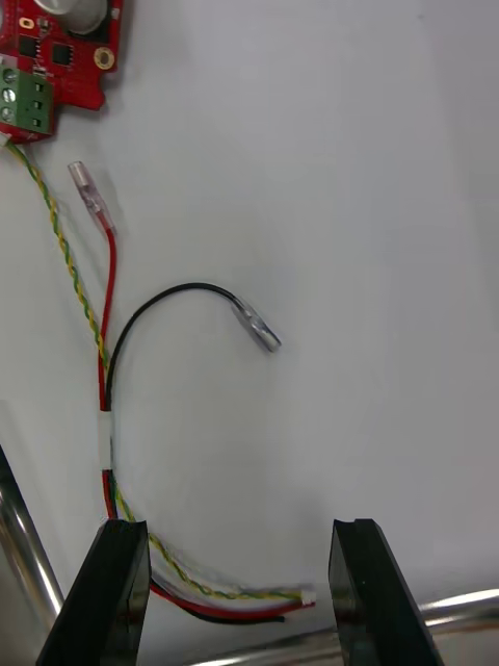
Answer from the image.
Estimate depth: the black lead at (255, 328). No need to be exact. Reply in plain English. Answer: I'd estimate 14 cm.
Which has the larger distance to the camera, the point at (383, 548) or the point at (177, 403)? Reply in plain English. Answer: The point at (177, 403) is deeper.
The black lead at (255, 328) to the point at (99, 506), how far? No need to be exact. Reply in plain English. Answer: Close to 9 cm.
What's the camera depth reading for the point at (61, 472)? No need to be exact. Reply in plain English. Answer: 16 cm or so.
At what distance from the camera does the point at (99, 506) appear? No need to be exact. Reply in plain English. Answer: Roughly 16 cm from the viewpoint.
